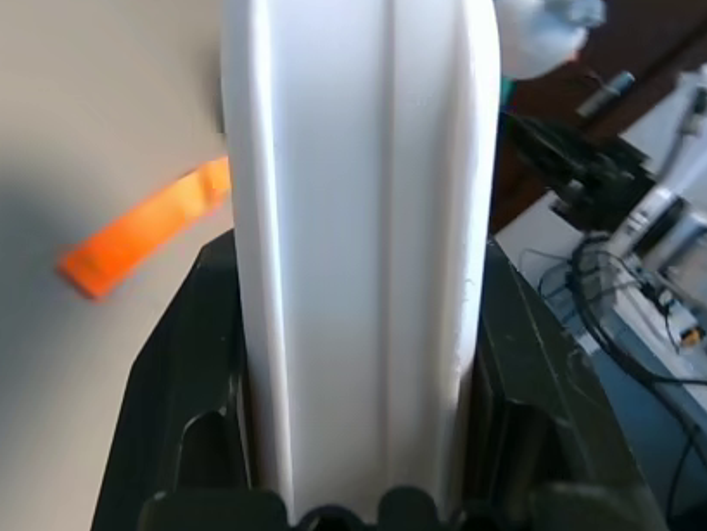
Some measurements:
Tell me the distance from the camera to pixel [664, 97]. Report lengths in millimetres.
Answer:
1930
Pixel [248, 104] — depth? Report lengths in millimetres.
Answer:
72
From the camera, how far is pixel [341, 260]? Report lengths in millimetres.
Answer:
81
Nearer to camera: pixel [123, 327], or pixel [564, 419]?
Answer:
pixel [564, 419]
How far does pixel [249, 76] lie from the point of view of this shot? Report lengths in millimetres.
Answer:
70
How far does the camera sit from pixel [40, 267]? Report lengths in millimetres.
Answer:
301
Between pixel [248, 104] and pixel [40, 267], how far is it? Report lengths in millimetres.
Answer:
265
